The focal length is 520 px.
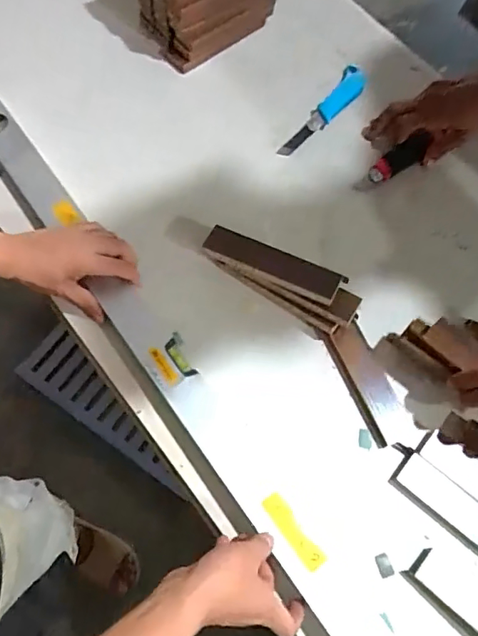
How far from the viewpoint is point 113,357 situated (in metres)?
0.627

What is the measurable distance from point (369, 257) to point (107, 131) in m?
0.531

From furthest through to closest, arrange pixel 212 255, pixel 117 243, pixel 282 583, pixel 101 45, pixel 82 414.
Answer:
pixel 82 414 > pixel 101 45 > pixel 212 255 > pixel 117 243 > pixel 282 583

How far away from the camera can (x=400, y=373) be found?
63.4cm

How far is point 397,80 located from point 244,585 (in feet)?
2.294

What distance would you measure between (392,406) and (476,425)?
9.6 cm

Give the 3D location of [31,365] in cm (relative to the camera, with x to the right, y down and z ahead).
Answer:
(-57.1, 13.0, 142.1)

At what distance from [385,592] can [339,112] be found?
0.619 meters

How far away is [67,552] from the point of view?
57.3cm

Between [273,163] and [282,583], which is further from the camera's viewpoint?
[273,163]

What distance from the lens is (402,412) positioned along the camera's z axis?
61.9cm

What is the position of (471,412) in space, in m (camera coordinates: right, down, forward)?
(0.273, 0.110, 0.611)

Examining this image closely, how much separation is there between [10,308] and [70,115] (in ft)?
2.414

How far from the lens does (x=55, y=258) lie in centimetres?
57.6

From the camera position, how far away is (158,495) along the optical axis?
134.1cm

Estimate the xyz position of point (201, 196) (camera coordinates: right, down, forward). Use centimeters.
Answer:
(-5.1, -16.6, 71.4)

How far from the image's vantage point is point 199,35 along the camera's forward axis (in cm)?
80.8

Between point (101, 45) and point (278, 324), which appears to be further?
point (101, 45)

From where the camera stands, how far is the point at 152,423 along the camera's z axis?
602 millimetres

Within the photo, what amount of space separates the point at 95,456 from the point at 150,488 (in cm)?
18.1

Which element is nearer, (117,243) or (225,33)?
(117,243)

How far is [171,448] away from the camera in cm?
58.6

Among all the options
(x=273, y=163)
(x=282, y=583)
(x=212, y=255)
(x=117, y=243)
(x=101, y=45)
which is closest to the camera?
(x=282, y=583)
